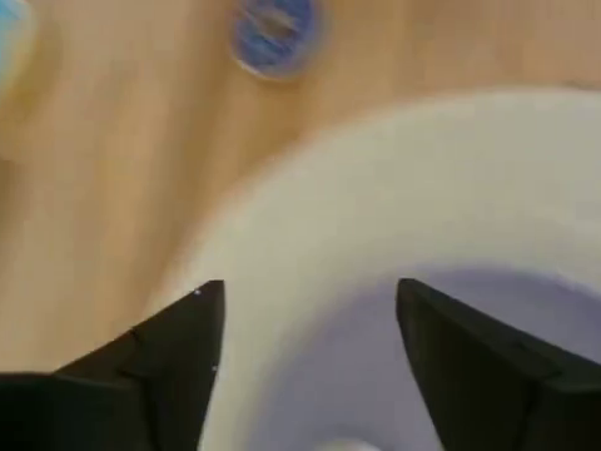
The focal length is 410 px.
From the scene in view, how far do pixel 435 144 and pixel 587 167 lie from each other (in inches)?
2.50

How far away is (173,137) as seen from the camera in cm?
22.3

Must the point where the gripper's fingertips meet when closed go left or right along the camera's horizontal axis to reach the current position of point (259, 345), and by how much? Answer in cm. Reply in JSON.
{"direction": "left", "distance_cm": 2.4}

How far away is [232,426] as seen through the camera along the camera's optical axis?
7.73 inches

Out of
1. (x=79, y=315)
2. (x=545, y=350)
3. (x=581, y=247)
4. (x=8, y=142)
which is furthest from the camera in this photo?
(x=8, y=142)

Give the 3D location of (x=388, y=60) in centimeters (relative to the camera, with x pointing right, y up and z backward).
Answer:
(4.3, 8.2, -20.4)

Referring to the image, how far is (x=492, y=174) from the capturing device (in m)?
0.19

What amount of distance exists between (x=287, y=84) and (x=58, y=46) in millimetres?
153

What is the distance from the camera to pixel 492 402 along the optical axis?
0.224 feet

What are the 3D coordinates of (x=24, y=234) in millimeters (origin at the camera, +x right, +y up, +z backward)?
(-168, -6, -236)

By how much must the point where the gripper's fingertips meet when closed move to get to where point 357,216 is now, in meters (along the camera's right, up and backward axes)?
(0.023, 0.025, -0.087)

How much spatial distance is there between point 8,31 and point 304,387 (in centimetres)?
25.7

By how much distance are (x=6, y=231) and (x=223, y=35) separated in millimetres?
177

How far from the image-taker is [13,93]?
24.2cm

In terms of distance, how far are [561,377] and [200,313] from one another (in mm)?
62

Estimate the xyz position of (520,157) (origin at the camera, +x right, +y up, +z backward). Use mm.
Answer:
(98, 30, -186)

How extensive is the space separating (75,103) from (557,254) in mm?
268

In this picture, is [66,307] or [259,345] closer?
[259,345]

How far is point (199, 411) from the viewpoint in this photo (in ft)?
0.27

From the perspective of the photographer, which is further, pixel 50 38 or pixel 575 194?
pixel 50 38

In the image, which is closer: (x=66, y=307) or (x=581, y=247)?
(x=581, y=247)

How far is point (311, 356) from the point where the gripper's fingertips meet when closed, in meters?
0.09

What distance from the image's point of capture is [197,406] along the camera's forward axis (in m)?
0.08

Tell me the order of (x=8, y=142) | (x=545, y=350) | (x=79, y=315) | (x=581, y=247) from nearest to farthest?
(x=545, y=350) → (x=581, y=247) → (x=79, y=315) → (x=8, y=142)

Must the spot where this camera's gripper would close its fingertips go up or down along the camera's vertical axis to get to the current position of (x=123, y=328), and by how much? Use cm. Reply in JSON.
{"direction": "down", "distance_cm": 3.7}

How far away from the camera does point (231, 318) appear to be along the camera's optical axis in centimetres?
20.3

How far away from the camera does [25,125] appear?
0.24 meters
